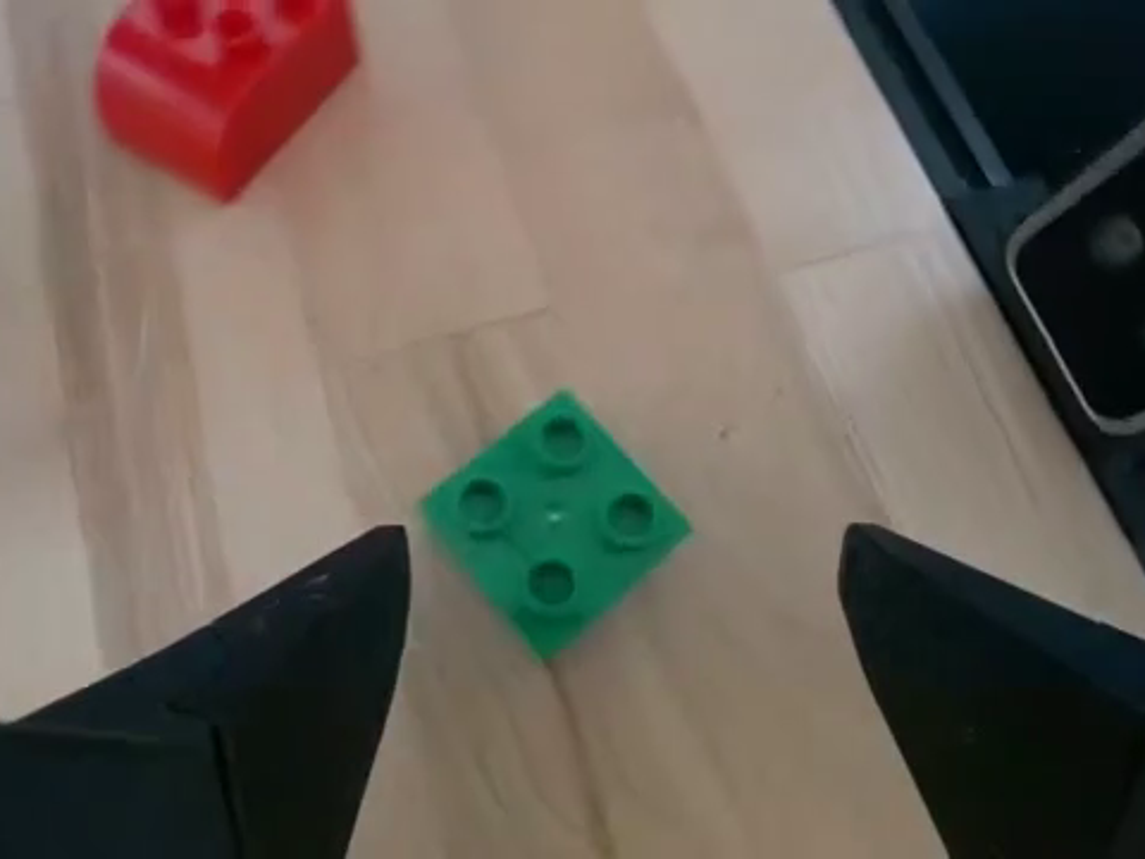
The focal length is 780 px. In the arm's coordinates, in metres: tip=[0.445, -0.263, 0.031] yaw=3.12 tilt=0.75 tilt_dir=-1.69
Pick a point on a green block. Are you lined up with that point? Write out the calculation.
Green block: pixel (556, 523)
Going straight down, the gripper lands at: (609, 590)
Gap right in the image ≈ -0.008 m
Gap up in the image ≈ 0.011 m
Image right, in the arm's axes = (cos(yaw), sin(yaw)) = (cos(3.12), sin(3.12)) = (-1.000, 0.022)
Image up, in the arm's axes = (-sin(yaw), cos(yaw)) = (-0.022, -1.000)
Move = gap right × image right + gap up × image up = -0.008 × (-1.000, 0.022) + 0.011 × (-0.022, -1.000) = (0.008, -0.011) m
Target = tip + move = (0.445, -0.263) + (0.008, -0.011) = (0.453, -0.274) m
Distance to move = √(0.008² + (-0.011)²) = 0.014 m
Lined up (within 0.02 m)? 0.014 < 0.02, so yes
